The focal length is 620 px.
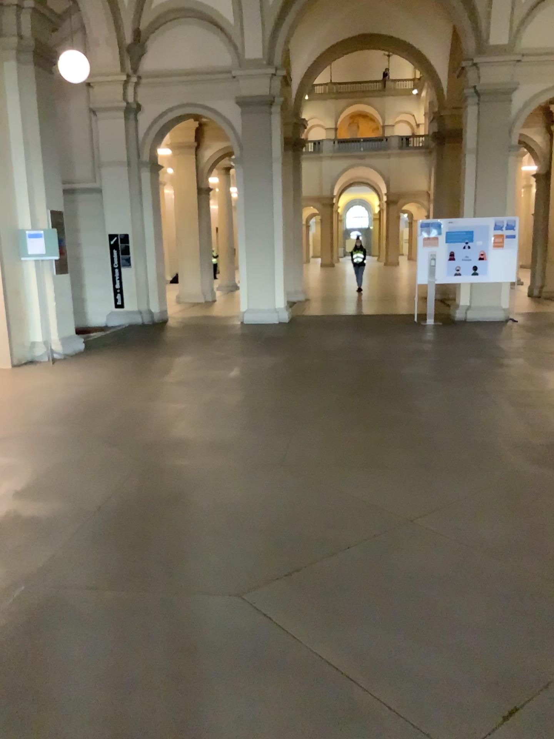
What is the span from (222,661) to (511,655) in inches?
42.4

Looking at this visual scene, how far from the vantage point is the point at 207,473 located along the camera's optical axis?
4184 millimetres

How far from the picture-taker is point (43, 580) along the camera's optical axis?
9.43 ft

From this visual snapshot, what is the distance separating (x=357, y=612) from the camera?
2.58m

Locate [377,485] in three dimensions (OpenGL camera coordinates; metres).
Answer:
(0.65, -0.79, -3.94)

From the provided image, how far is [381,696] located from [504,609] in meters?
0.79

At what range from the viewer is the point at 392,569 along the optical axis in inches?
115

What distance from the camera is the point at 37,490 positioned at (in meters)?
3.93

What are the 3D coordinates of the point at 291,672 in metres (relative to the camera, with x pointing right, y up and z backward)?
(0.06, -1.12, -2.23)

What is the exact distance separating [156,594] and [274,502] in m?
1.12

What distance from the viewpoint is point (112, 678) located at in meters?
2.22

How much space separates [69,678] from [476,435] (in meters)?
3.53

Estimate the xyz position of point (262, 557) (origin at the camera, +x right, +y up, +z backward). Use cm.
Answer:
(-7, -97, -306)

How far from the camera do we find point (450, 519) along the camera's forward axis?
344cm

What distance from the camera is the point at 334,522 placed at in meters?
3.43

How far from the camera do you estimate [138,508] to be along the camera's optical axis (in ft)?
12.0
